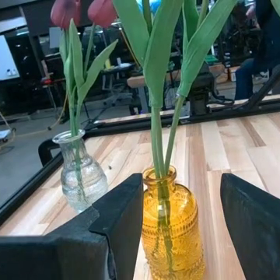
estimated 3D distance, the surface at <118, 155> to the yellow vase near <171, 226> (cm) = 42.2
estimated 3D distance, the surface at <115, 142> to the surface at <279, 144> (cm) = 42.3
estimated 3D distance, the surface at <8, 138> to the surface at <21, 116> (cm) = 99.5
estimated 3D distance, the surface at <7, 173> to the surface at <161, 16> (cm) = 325.4
the yellow vase near <171, 226> depth (from camera) (cm) = 22.9
camera range to the surface at <21, 116> (cm) = 524.2
